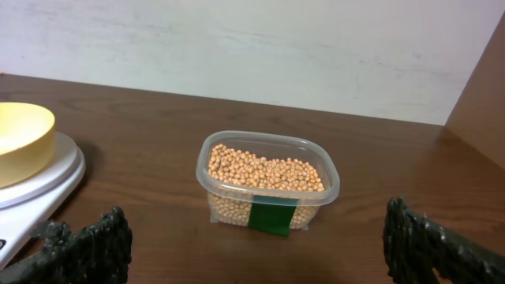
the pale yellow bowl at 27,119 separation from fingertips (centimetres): 34.0
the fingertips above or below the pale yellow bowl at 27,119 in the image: below
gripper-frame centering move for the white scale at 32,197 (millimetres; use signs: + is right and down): [-226, 92]
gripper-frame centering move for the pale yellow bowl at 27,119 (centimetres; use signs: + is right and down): [-26.5, 3.1]
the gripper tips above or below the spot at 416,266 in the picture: above
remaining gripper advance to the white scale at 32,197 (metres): 0.141
